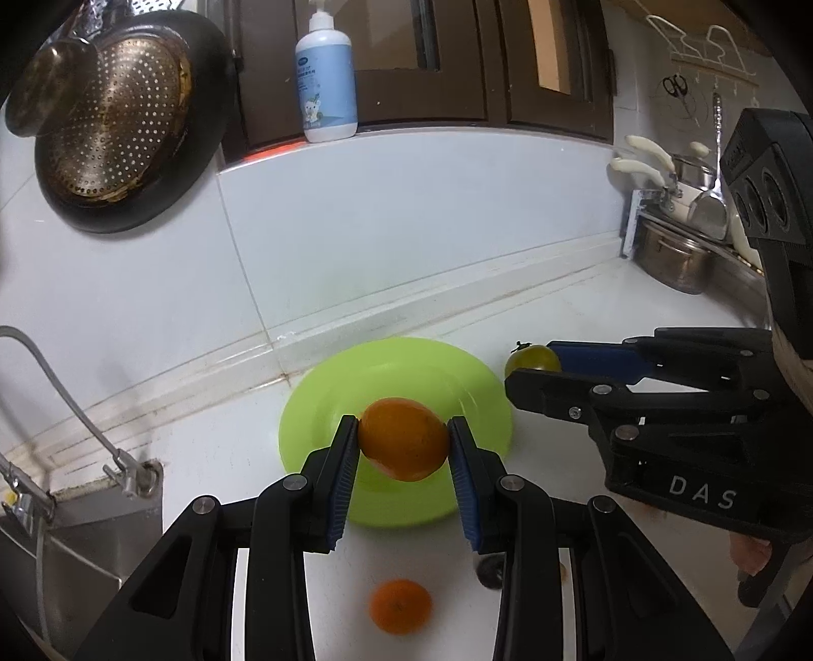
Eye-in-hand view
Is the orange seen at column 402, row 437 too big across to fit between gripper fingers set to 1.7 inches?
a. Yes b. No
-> b
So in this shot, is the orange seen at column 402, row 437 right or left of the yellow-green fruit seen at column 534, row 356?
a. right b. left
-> b
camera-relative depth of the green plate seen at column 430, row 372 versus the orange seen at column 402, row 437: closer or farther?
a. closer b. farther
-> b
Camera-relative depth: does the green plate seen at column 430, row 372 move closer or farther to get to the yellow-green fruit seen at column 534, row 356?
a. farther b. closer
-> b
